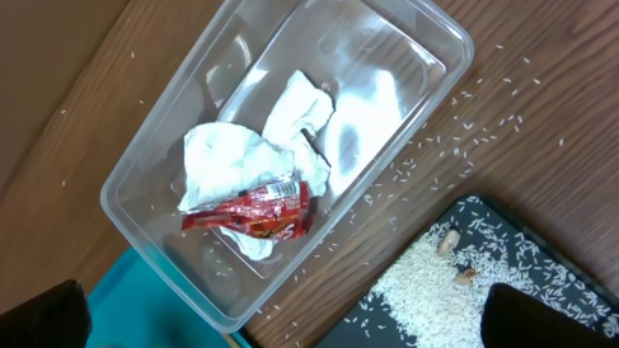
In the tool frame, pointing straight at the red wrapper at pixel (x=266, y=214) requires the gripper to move down.
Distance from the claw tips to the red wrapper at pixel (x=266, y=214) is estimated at 321 millimeters.
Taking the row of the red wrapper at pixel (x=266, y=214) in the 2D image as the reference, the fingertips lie below it.
